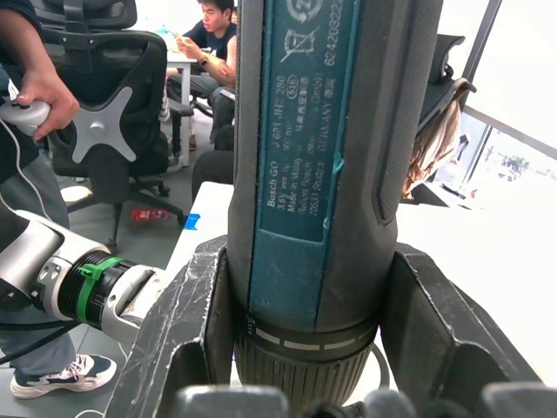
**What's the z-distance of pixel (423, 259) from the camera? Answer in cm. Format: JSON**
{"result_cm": 7.5}

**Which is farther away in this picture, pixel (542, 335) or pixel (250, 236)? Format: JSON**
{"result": "pixel (542, 335)"}

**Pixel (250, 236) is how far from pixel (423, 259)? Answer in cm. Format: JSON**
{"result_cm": 3.9}

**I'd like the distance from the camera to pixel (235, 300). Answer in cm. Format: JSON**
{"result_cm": 7.8}

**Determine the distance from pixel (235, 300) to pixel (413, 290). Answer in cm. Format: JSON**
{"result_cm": 3.8}

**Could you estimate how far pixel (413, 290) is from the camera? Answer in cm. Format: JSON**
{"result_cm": 6.8}

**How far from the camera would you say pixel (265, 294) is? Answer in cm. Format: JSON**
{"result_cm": 7.0}

